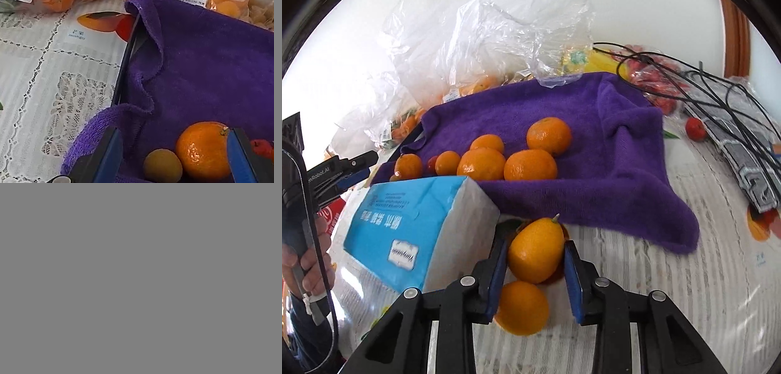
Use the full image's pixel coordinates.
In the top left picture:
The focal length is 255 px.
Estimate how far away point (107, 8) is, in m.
0.291
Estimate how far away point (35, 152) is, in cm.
15.2
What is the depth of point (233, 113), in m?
0.230
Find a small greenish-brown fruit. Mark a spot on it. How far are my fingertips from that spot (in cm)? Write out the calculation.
Where the fingertips would meet: at (174, 134), depth ≈ 13.1 cm
Small greenish-brown fruit: at (163, 166), depth ≈ 15.4 cm
Ahead = object depth − fingertip depth = 15.4 − 13.1 = 2.3 cm
Right of the fingertips ≈ -0.7 cm
Down from the fingertips ≈ 2.8 cm
Distance = √(ahead² + right² + down²) = √(2.3² + (-0.7)² + 2.8²) = 3.7 cm
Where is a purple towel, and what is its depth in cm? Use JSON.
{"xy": [253, 71], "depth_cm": 28.3}
